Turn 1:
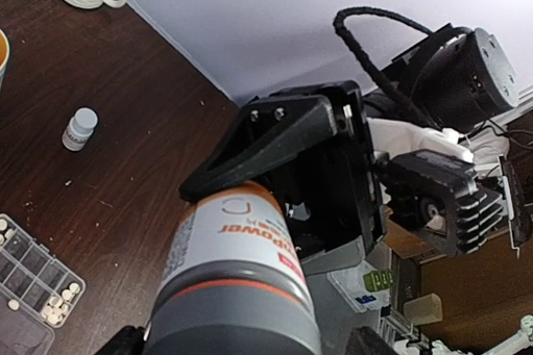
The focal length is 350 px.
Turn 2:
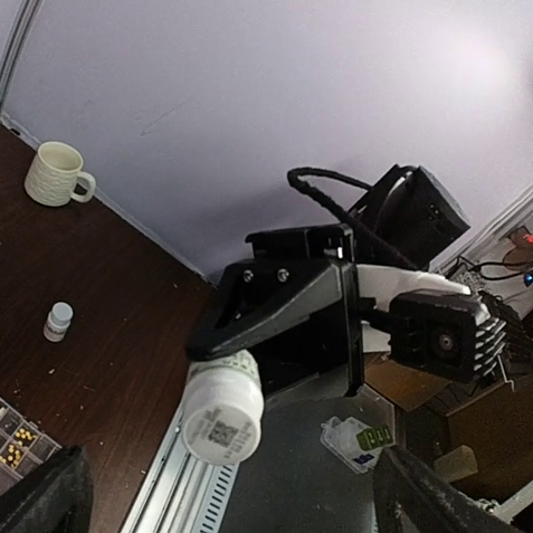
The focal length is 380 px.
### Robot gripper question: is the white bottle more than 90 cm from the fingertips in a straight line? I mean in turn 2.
No.

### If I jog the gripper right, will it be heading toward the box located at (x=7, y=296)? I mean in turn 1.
No.

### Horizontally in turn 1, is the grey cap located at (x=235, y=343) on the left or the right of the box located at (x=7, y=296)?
Right.

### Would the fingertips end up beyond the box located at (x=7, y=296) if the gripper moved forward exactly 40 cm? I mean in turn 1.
Yes.

